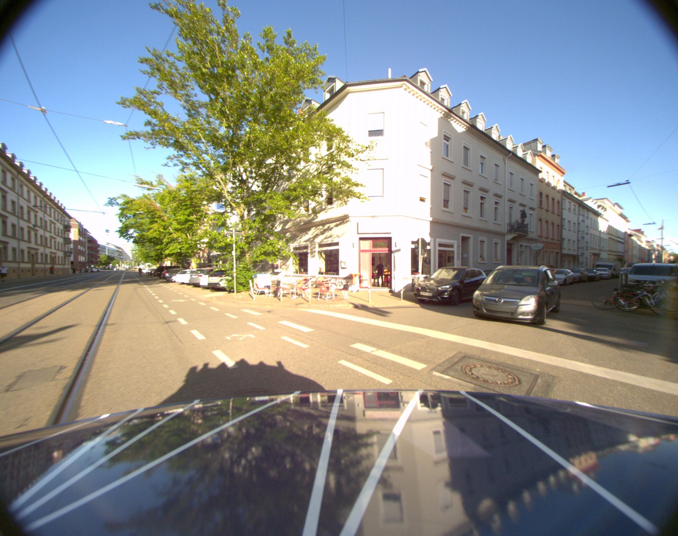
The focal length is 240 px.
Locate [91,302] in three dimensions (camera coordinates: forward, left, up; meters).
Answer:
(11.29, 11.78, -1.52)

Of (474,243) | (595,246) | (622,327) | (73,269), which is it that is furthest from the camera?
(73,269)

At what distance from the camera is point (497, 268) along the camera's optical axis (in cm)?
2090

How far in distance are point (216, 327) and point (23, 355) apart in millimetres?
3398

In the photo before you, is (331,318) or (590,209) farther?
(590,209)

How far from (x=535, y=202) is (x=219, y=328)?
32.5 meters

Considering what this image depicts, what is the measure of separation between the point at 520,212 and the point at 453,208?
39.0ft

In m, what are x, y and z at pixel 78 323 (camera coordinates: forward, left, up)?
(7.26, 7.99, -1.59)

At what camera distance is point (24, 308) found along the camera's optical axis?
974 centimetres

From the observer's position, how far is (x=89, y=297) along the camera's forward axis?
1314 centimetres

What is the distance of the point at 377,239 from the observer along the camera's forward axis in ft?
45.6

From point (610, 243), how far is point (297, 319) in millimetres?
76649

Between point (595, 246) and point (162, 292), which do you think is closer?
point (162, 292)

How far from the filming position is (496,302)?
6654 millimetres

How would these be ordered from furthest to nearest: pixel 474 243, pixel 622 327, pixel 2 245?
pixel 2 245
pixel 474 243
pixel 622 327

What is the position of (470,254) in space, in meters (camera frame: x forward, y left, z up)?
(18.75, -10.25, 1.28)

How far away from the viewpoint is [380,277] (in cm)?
1625

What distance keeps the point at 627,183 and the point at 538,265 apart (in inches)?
377

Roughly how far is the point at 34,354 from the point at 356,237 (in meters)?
12.3

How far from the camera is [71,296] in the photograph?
13.6 metres

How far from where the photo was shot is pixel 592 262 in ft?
140

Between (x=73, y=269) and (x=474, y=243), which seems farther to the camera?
(x=73, y=269)

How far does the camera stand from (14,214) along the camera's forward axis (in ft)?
103
